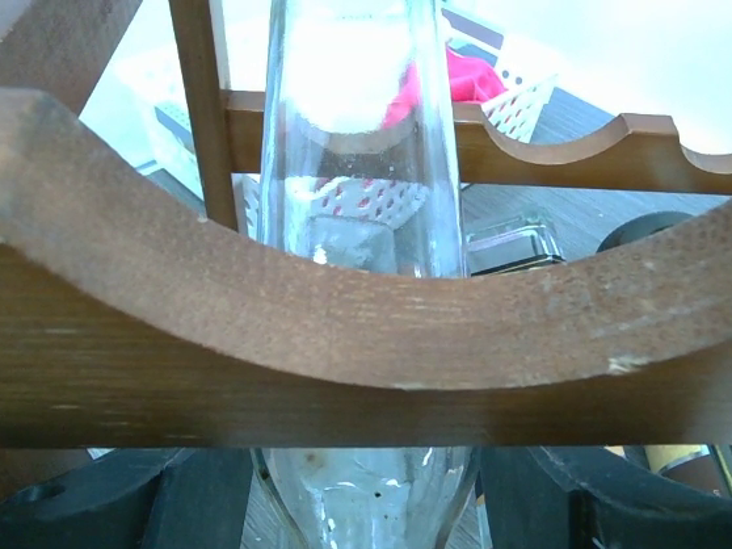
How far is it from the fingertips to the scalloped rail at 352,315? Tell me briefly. The gap between the jaw tips and the scalloped rail at 352,315 is about 9.3 centimeters.
